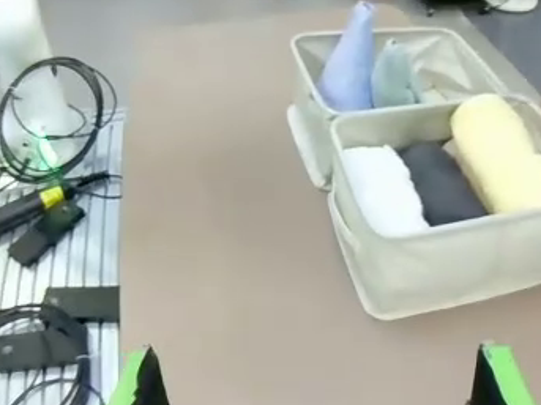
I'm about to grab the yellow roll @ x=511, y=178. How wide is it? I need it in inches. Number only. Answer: 3.6
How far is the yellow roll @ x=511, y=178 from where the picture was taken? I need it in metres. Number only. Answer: 0.636
